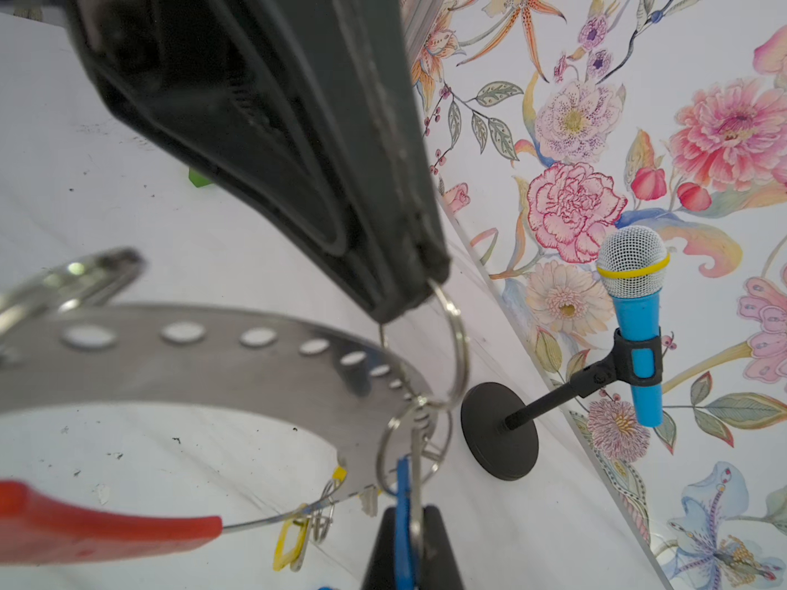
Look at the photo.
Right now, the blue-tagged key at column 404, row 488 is 0.9 inches from the gripper tips.
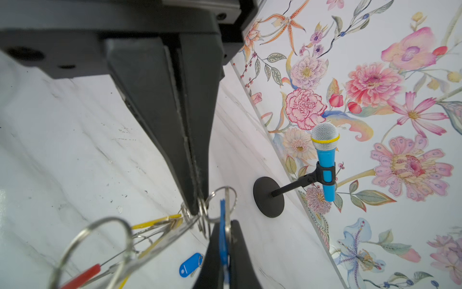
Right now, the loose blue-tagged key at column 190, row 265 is 11.9 inches from the gripper tips.
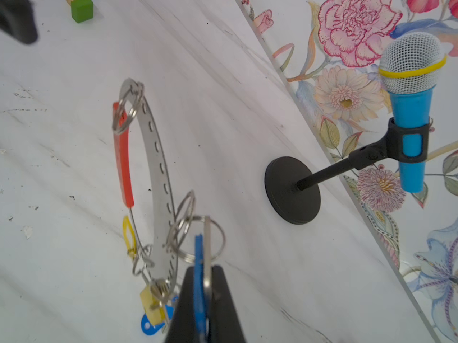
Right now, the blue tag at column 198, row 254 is 1.0 inches from the gripper tips.
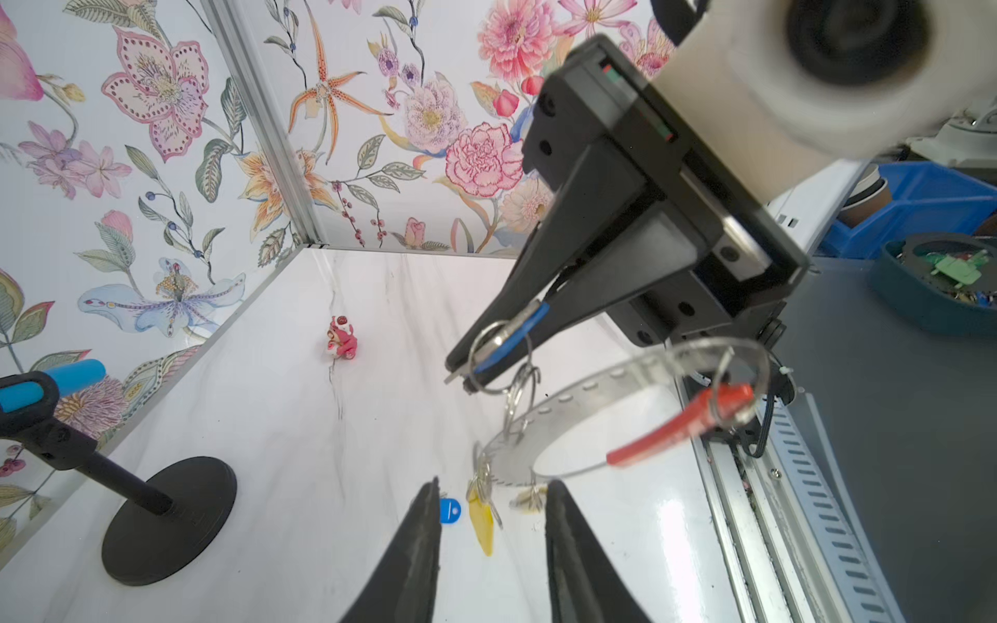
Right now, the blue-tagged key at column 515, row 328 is 1.8 inches from the gripper tips.
